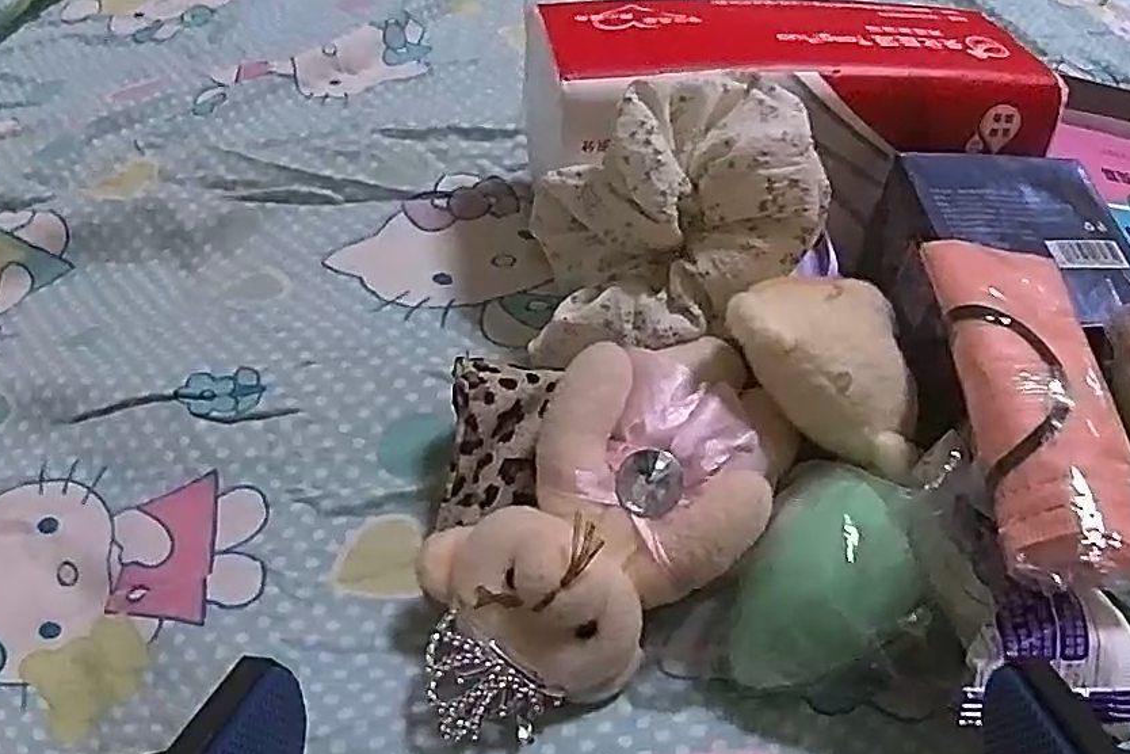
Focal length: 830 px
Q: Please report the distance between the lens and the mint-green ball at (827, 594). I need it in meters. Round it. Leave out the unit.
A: 0.18
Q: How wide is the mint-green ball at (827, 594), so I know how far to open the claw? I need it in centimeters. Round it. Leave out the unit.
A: 4
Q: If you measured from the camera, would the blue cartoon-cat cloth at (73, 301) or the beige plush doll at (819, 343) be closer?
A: beige plush doll
